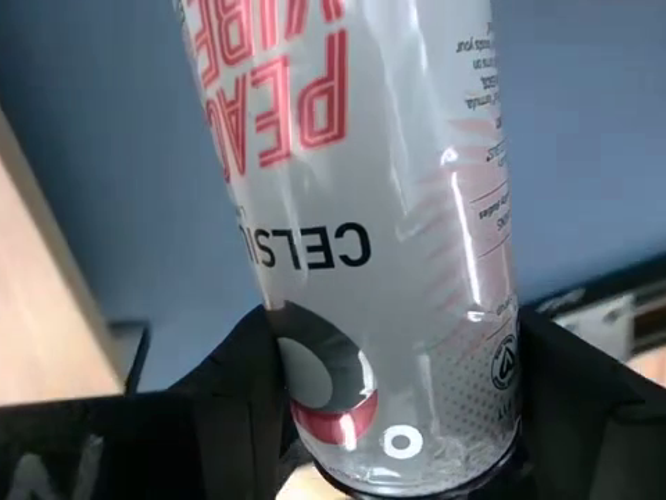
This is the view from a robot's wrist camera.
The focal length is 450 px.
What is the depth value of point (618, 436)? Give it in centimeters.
approximately 6.0 centimeters
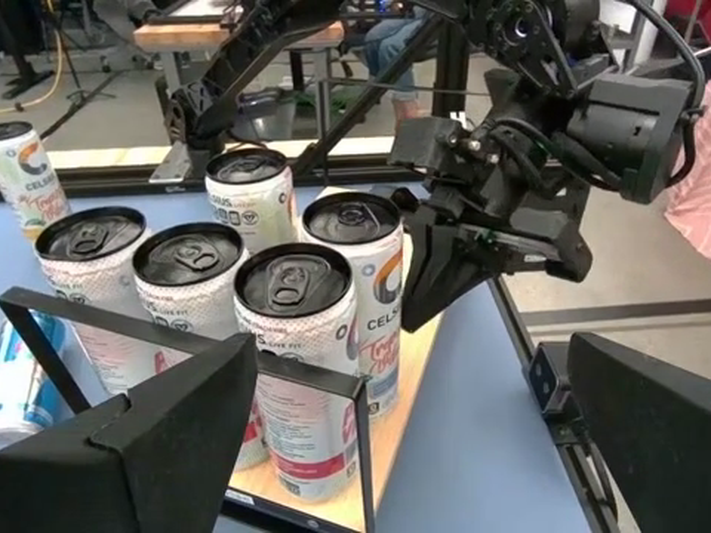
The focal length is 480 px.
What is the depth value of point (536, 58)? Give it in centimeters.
approximately 32.2 centimeters
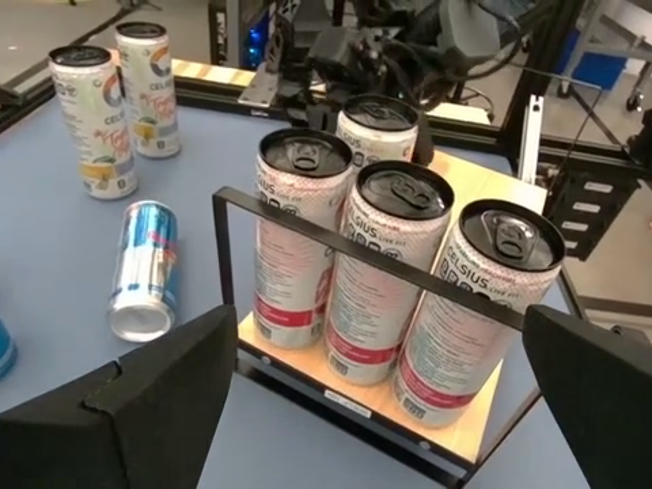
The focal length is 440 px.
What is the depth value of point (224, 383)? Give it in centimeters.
approximately 9.6 centimeters
